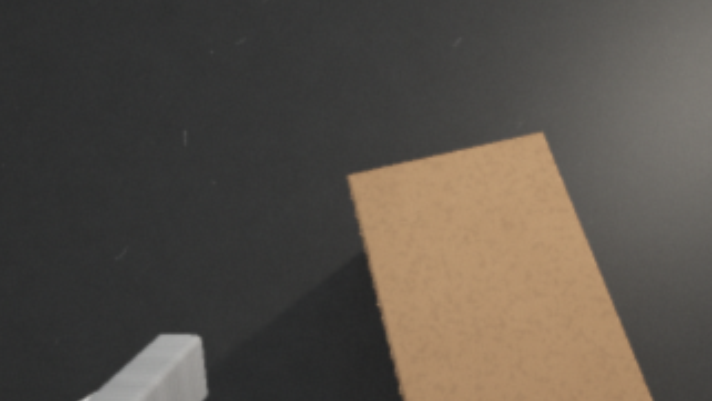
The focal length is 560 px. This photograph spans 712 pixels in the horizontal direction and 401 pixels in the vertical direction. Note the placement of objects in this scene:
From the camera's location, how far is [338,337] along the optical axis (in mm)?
192

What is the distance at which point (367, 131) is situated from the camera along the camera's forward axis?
228mm

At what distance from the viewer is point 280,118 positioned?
235mm

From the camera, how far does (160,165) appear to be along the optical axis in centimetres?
23.0

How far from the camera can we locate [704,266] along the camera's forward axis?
0.188m

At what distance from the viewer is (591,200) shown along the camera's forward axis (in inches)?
8.06

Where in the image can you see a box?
(506, 351)

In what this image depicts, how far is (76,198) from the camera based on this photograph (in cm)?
22.7

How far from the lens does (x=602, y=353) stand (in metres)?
0.127

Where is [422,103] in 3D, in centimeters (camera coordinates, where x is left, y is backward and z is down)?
(-2.9, -23.2, -3.9)
